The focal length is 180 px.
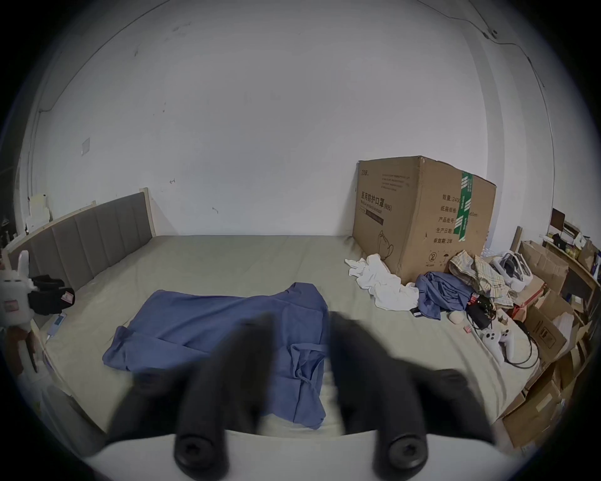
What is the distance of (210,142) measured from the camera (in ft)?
3.064

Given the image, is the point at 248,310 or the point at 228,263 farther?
the point at 228,263

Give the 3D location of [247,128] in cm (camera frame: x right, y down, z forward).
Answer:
(-32.3, -68.9, 91.9)

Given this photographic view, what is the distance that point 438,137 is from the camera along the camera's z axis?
0.913 m

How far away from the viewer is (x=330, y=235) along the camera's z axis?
3.926 feet

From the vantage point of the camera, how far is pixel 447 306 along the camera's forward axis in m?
0.461

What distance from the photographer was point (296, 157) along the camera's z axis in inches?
39.58

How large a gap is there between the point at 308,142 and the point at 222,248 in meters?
0.802

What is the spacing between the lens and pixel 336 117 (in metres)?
0.907

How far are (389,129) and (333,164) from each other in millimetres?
474

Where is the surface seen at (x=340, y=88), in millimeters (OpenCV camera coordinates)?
(247, -948, 826)

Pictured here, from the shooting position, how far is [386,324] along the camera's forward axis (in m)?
0.453

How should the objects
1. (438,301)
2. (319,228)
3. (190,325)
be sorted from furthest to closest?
1. (319,228)
2. (438,301)
3. (190,325)

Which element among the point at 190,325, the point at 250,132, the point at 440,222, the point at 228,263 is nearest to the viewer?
the point at 190,325

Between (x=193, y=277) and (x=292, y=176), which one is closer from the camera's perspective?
(x=193, y=277)

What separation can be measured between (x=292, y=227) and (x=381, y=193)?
612mm

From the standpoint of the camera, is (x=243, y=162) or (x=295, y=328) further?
(x=243, y=162)

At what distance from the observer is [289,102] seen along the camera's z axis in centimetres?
86.5

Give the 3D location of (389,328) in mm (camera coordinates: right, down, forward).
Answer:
(258, 254, 435)

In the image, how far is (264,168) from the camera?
1022mm

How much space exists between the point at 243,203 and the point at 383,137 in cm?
100.9

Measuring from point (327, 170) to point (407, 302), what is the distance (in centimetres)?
85.4

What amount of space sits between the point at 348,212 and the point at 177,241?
1168 millimetres
